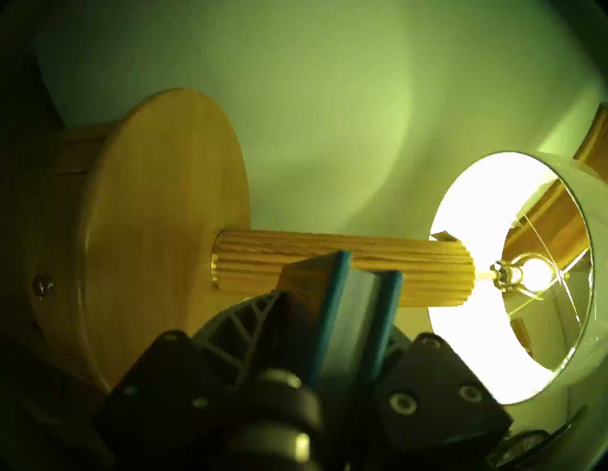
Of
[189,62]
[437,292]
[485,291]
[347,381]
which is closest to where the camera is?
[347,381]

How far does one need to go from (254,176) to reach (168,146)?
46.7 centimetres

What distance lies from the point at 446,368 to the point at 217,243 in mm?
366

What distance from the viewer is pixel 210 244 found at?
361 millimetres

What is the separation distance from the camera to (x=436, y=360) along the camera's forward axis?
2.73 inches

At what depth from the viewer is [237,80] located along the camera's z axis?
1.522 ft

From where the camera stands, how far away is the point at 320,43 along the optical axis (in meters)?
0.396

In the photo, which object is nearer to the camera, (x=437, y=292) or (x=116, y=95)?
(x=437, y=292)

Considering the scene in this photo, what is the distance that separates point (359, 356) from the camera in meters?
0.079

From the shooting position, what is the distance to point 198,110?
0.287 metres

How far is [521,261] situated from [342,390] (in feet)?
1.768

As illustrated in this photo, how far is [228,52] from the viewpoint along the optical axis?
16.32 inches

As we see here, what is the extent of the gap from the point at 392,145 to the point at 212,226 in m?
0.479

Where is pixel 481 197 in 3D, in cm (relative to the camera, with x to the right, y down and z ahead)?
(41.5, -8.6, 49.1)

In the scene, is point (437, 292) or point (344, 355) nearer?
point (344, 355)

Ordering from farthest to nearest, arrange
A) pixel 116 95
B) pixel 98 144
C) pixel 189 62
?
pixel 116 95
pixel 189 62
pixel 98 144

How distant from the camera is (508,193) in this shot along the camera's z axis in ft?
1.536

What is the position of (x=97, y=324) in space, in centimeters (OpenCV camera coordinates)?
(-15.7, 7.0, 14.9)

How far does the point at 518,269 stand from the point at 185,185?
587 millimetres

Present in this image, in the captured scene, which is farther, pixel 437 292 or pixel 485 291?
pixel 485 291

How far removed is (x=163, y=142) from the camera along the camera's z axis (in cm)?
22.4

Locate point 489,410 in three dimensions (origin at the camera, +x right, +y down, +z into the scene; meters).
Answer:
(0.050, 0.047, 0.047)

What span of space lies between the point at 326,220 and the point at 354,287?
30.51 inches
